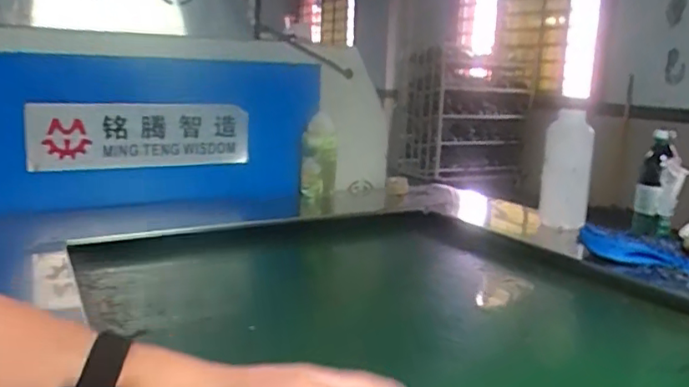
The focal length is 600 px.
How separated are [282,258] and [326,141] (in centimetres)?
33.7

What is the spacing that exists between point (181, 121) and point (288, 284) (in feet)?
1.513

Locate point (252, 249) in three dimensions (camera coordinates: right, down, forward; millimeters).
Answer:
(-202, 124, 1312)

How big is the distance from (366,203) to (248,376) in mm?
1432

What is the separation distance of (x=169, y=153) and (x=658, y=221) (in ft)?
3.414

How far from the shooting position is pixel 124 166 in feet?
4.445

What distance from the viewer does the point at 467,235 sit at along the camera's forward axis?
1.377 meters

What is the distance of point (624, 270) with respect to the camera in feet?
3.475

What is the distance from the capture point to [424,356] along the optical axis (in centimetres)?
152.7

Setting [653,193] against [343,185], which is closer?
[653,193]

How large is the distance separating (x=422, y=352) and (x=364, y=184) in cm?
48.6

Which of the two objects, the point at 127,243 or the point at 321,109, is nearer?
the point at 127,243

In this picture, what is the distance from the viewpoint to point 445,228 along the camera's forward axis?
1.390 m

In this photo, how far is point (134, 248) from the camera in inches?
46.17

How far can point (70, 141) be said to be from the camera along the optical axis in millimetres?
1302

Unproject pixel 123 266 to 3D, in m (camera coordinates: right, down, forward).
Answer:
(-0.445, 0.147, 1.195)

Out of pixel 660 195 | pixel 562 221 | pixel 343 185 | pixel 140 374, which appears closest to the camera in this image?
pixel 140 374

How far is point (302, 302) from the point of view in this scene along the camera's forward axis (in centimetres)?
143.3

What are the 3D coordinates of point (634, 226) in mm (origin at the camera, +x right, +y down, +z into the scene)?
(560, 64, 1173)

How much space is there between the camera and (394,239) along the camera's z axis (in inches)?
56.05

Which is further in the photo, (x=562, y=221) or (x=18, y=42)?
(x=562, y=221)

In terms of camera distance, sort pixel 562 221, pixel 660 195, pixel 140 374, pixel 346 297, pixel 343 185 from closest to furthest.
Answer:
pixel 140 374, pixel 660 195, pixel 562 221, pixel 346 297, pixel 343 185

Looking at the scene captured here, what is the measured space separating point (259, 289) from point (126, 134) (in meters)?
0.464
